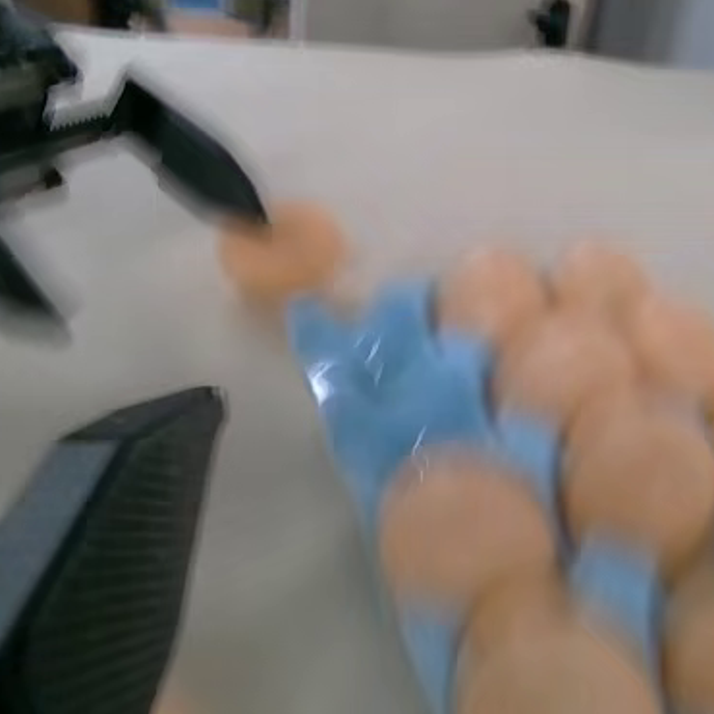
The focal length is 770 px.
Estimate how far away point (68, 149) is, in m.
0.254
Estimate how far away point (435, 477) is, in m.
0.187
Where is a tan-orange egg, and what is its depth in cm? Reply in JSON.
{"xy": [464, 525], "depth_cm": 17.8}
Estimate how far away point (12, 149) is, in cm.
23.6
